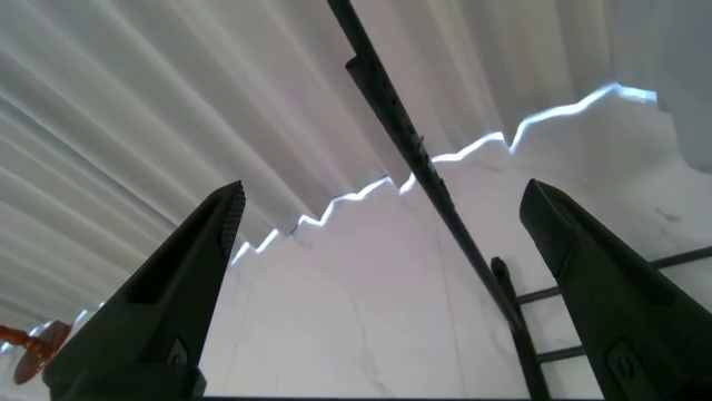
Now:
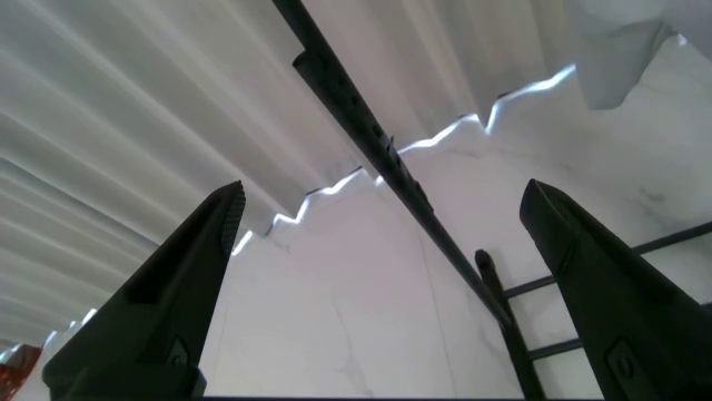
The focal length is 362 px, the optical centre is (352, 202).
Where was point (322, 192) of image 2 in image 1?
[347, 197]
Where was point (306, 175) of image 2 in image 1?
[333, 179]
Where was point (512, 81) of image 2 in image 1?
[539, 104]
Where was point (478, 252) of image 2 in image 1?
[495, 259]
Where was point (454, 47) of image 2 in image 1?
[483, 67]
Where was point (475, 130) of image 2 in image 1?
[500, 149]
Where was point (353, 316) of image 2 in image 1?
[369, 314]
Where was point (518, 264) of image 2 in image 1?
[533, 273]
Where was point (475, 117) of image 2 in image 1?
[500, 136]
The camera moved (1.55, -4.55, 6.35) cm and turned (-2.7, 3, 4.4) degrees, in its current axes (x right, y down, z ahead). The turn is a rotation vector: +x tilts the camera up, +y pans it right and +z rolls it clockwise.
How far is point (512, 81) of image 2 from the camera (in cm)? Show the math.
Same point in image 1: (539, 104)
Lens distortion: small
With the camera's turn undone = (539, 104) rotated by (2.7, -3, -4.4) degrees = (510, 75)
Shift in y = 75 - 81 = -6 px, too small to triangulate
Estimated depth: about 110.9 cm
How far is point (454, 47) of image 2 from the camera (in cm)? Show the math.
Same point in image 1: (483, 67)
Lens distortion: small
With the camera's turn undone = (483, 67) rotated by (2.7, -3, -4.4) degrees = (453, 41)
Shift in y = 41 - 47 = -6 px, too small to triangulate
Estimated depth: about 99.5 cm
